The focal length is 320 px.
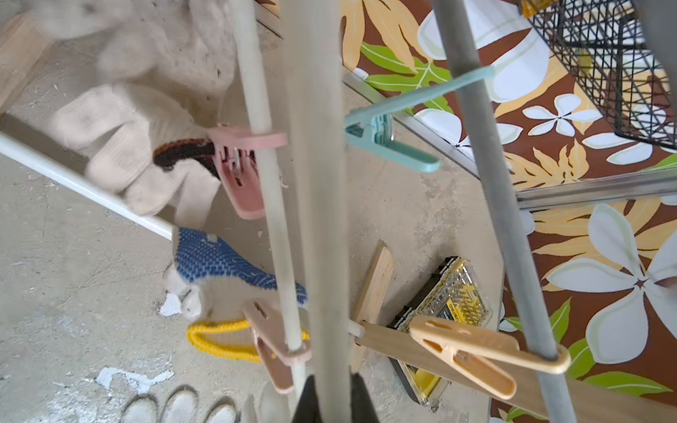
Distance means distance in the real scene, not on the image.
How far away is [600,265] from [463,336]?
0.562 metres

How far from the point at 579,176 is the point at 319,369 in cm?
69.7

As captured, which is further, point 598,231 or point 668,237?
point 598,231

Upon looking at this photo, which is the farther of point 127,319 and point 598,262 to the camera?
point 598,262

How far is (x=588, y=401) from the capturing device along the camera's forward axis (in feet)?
0.651

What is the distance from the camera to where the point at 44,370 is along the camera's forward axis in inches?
10.37

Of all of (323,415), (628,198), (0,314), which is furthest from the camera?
(628,198)

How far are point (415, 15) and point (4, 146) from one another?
1.367 feet

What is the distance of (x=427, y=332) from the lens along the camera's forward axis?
18.1 cm

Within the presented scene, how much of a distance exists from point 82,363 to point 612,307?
0.721 m

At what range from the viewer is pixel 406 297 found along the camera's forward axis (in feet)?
1.586

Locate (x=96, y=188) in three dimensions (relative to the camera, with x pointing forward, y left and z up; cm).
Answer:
(27.6, 20.9, 1.8)

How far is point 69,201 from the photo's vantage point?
0.282m

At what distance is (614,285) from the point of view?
53.9cm

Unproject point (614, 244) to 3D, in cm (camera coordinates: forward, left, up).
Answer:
(55.9, -47.9, -5.5)

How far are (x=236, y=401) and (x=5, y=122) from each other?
0.318m

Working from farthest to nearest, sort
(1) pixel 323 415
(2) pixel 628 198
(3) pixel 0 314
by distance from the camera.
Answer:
1. (2) pixel 628 198
2. (3) pixel 0 314
3. (1) pixel 323 415

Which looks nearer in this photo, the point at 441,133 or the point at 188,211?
the point at 188,211

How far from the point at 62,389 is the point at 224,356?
0.130m

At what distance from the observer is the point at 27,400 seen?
256mm

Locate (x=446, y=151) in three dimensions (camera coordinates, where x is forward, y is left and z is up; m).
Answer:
(0.591, -0.199, 0.103)

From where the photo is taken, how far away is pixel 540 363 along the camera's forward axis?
140 mm

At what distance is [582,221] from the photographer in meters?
0.614
